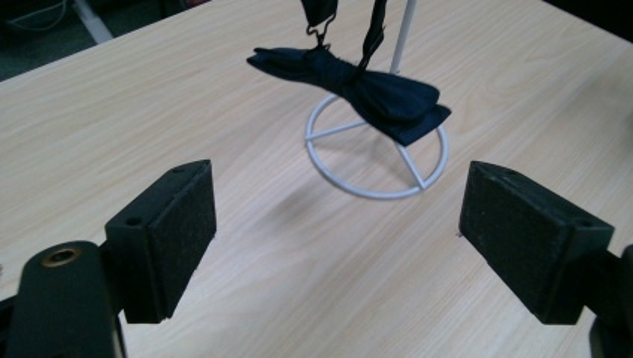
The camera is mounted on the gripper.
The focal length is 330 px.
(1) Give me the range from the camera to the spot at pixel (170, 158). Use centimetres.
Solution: Its depth is about 29.8 cm.
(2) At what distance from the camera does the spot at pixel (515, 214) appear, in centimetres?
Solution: I'd say 8.0 cm.
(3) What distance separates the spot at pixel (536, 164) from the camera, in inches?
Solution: I'd estimate 12.2 in.
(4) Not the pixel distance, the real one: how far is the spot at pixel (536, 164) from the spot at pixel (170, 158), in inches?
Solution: Somewhere around 13.6 in.
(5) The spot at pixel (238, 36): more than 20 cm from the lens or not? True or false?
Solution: true
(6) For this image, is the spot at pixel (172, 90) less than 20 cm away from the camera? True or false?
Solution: false
